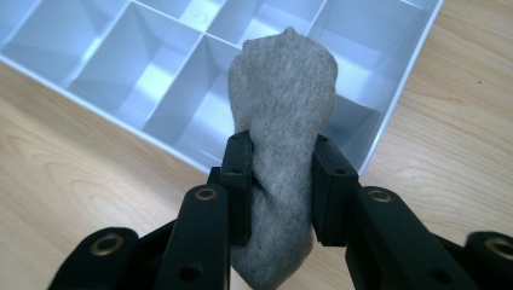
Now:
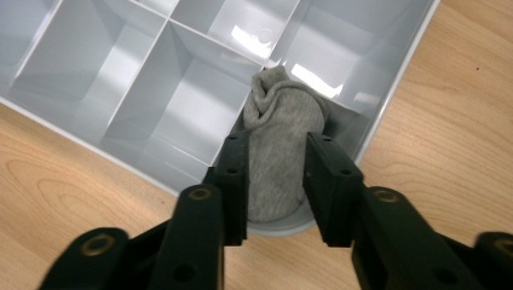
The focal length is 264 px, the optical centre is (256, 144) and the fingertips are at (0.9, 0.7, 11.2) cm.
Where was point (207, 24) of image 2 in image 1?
[237, 38]
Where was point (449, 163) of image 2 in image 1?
[462, 168]
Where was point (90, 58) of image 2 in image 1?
[129, 73]
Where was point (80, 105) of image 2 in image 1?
[117, 113]
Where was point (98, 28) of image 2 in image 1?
[139, 48]
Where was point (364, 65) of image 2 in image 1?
[373, 78]
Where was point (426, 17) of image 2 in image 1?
[422, 36]
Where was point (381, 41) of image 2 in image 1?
[386, 58]
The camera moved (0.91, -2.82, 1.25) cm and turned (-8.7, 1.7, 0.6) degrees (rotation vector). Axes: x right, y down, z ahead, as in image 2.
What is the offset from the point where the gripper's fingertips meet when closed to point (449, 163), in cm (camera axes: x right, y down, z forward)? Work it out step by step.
Match in image 1: (462, 168)
Lens distortion: small
With the camera's turn undone = (462, 168) rotated by (8.7, -1.7, -0.6) degrees = (449, 126)
Parallax in y = 126 - 163 = -37 px
Pixels from centre = 126 - 144 = -18 px
Depth = (focal length · move down - pixels from centre · move ahead) / parallax = (264 · (-2.82) - (-18) · 1.25) / (-37) = (-744.48 - (-22.5)) / (-37) = -721.98 / (-37) = 19.5 cm
Right of the camera ≈ 14.5 cm
Down from the camera ≈ 1.4 cm
Offset = (right, down, depth) - fingertips = (14.5, 1.4, 19.5) - (0.9, 0.7, 11.2) = (13.6, 0.7, 8.3) cm
Would the fingertips close on that exact spot? no
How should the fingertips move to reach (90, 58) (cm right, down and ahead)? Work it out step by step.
Match in image 1: (129, 73)
Lens distortion: small
With the camera's turn undone = (129, 73) rotated by (8.7, -1.7, -0.6) degrees = (111, 28)
Parallax in y = 28 - 58 = -30 px
Pixels from centre = 28 - 144 = -116 px
Depth = (focal length · move down - pixels from centre · move ahead) / parallax = (264 · (-2.82) - (-116) · 1.25) / (-30) = (-744.48 - (-145)) / (-30) = -599.48 / (-30) = 20.0 cm
Right of the camera ≈ -12.7 cm
Down from the camera ≈ -6.6 cm
Offset = (right, down, depth) - fingertips = (-12.7, -6.6, 20.0) - (0.9, 0.7, 11.2) = (-13.6, -7.3, 8.8) cm
Would the fingertips close on that exact spot? no
